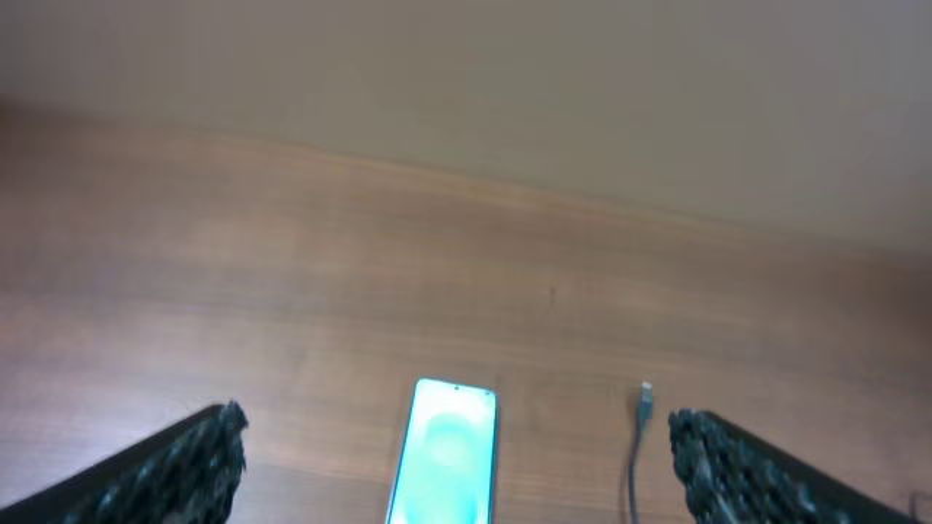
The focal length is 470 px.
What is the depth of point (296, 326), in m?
0.41
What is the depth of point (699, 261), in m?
0.56
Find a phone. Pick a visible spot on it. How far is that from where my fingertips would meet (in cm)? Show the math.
Where the fingertips would meet: pixel (462, 430), depth ≈ 9.5 cm
Phone: pixel (441, 494), depth ≈ 33.2 cm
Ahead = object depth − fingertip depth = 33.2 − 9.5 = 23.7 cm
Right of the fingertips ≈ -1.7 cm
Down from the fingertips ≈ 12.9 cm
Distance = √(ahead² + right² + down²) = √(23.7² + (-1.7)² + 12.9²) = 27.0 cm
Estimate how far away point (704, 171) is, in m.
0.58
